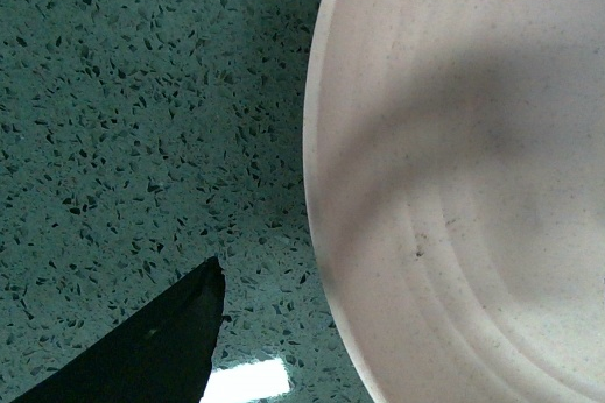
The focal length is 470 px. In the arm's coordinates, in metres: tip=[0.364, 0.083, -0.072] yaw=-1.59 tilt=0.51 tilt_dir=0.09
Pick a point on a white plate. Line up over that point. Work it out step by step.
White plate: pixel (527, 92)
Where the gripper would land: (410, 262)
Offset right in the image ≈ 0.029 m
Offset up in the image ≈ 0.044 m
Image right, in the arm's axes = (cos(yaw), sin(yaw)) = (cos(-1.59), sin(-1.59)) = (-0.019, -1.000)
Image up, in the arm's axes = (-sin(yaw), cos(yaw)) = (1.000, -0.019)
Move = offset right · image right + offset up · image up = 0.029 · (-0.019, -1.000) + 0.044 · (1.000, -0.019) = (0.043, -0.030) m
Goal = tip + move = (0.364, 0.083) + (0.043, -0.030) = (0.407, 0.053) m
Length of the move = √(0.043² + (-0.030)²) = 0.052 m
Already lined up (within 0.02 m)? 0.052 ≥ 0.02, so no
